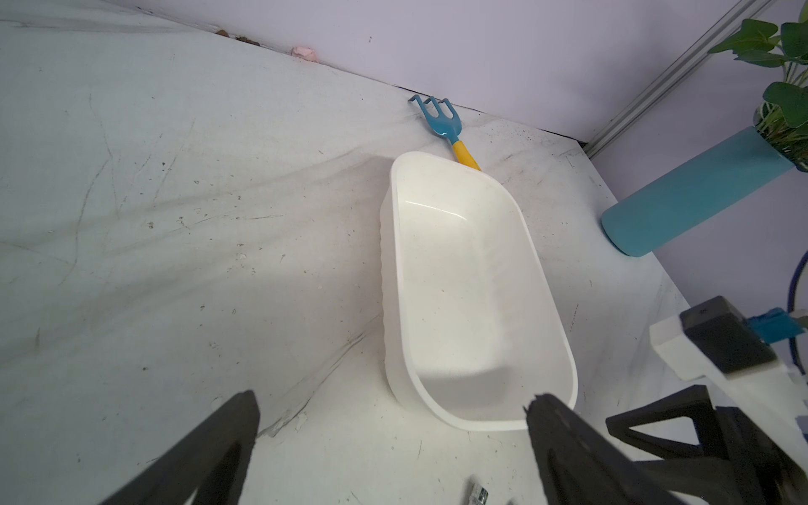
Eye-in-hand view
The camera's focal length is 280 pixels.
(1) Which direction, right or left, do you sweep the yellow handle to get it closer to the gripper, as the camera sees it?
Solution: left
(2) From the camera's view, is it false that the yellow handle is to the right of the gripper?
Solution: no
